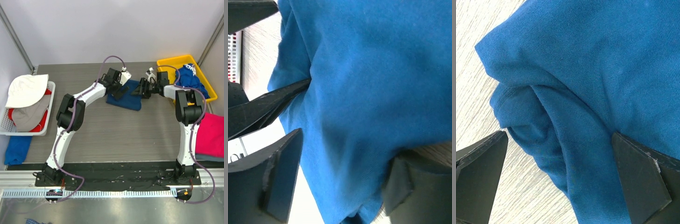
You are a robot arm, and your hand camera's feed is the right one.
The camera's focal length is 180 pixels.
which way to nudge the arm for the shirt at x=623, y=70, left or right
Going by the photo, right.
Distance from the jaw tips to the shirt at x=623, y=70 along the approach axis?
1.6 cm in the pointing direction.
